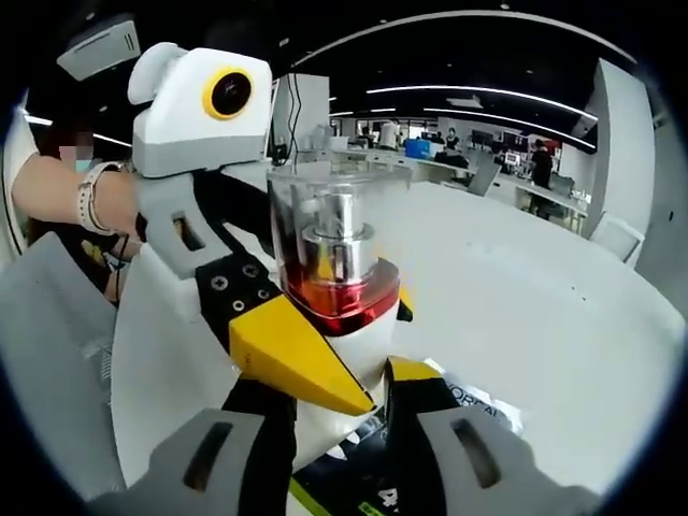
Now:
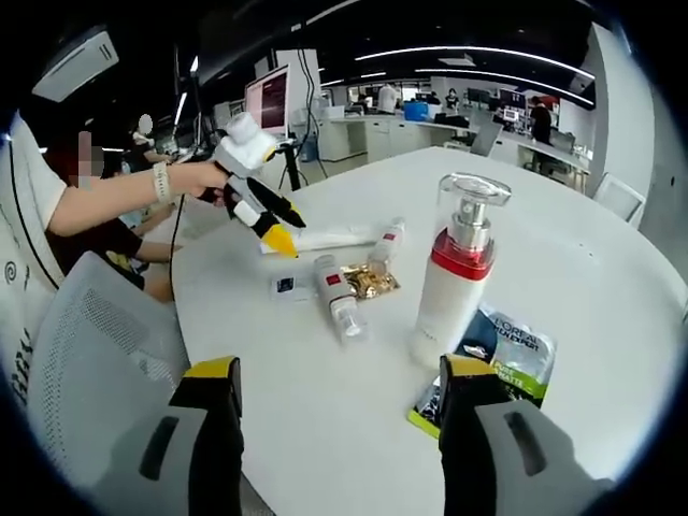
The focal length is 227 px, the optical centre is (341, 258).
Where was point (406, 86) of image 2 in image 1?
[414, 125]
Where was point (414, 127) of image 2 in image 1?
[413, 164]
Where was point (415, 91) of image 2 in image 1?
[421, 130]
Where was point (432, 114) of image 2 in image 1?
[433, 152]
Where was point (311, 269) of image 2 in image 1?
hidden
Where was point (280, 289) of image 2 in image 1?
hidden
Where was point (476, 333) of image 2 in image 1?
hidden
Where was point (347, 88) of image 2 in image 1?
[356, 121]
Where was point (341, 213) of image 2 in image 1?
hidden
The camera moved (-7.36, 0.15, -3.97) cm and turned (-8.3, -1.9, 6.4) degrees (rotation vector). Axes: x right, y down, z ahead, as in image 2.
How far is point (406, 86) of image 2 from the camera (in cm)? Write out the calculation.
Match in image 1: (414, 125)
Lens distortion: too large to triangulate
Estimated depth: about 434.0 cm
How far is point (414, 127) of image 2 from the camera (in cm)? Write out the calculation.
Match in image 1: (413, 164)
Lens distortion: too large to triangulate
Estimated depth: about 217.0 cm
